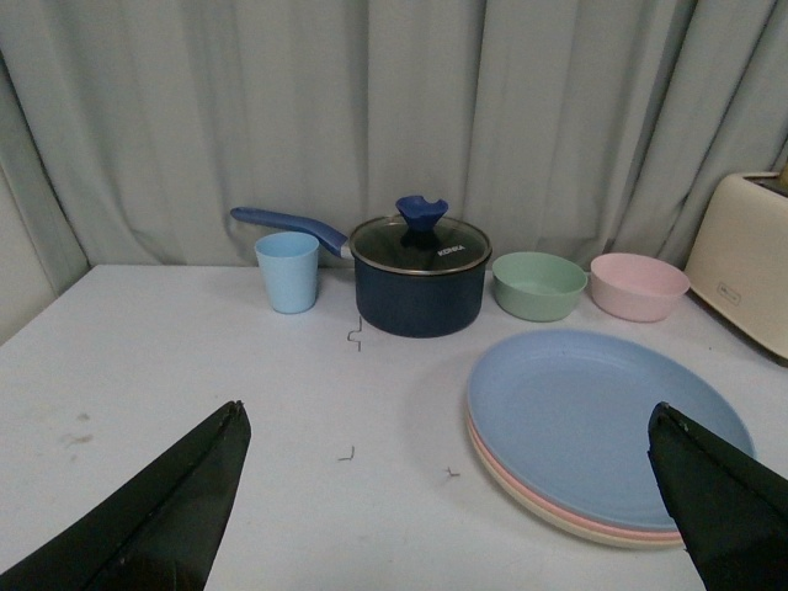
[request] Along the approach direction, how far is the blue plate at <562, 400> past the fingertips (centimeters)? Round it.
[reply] 28 cm
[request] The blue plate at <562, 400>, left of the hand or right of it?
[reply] right
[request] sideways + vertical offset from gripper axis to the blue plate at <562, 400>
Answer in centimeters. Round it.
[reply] right: 15 cm and down: 25 cm
